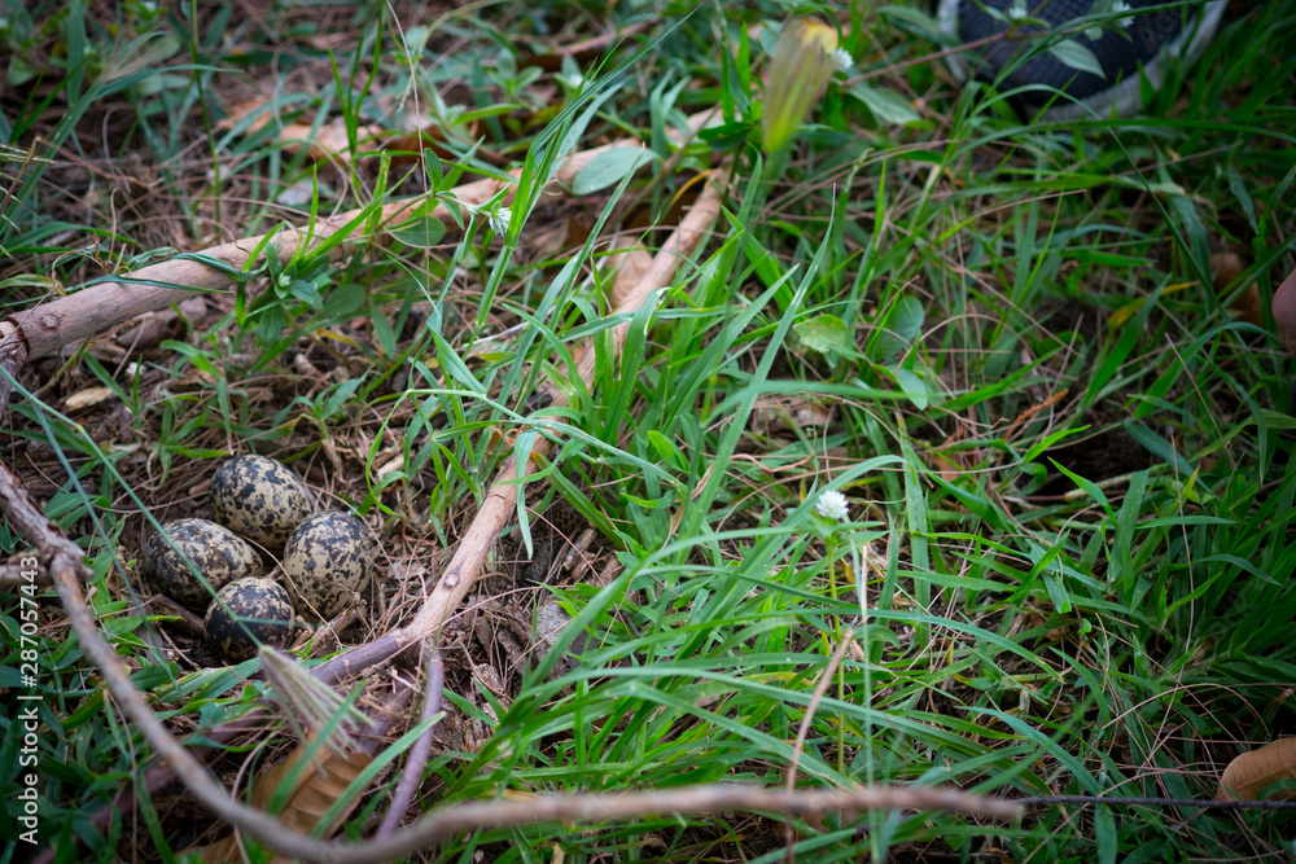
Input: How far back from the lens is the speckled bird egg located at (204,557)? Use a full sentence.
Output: The range from the camera to the speckled bird egg located at (204,557) is 31.3 cm.
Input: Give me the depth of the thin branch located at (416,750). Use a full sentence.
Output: From the look of it, the thin branch located at (416,750) is 25.1 cm from the camera.
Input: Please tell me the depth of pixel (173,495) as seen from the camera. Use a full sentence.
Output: The z-distance from the camera to pixel (173,495) is 35.3 cm.
